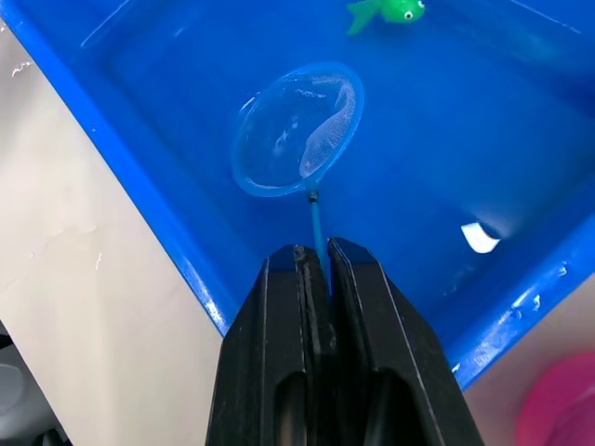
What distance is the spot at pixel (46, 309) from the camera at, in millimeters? 228 millimeters
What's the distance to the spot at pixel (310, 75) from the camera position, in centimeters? 17.3 centimeters
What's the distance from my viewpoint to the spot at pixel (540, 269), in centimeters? 9.5 centimeters
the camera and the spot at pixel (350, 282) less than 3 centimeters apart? nope
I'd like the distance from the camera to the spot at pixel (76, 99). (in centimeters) 15.6 centimeters
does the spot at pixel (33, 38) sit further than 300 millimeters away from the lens nope
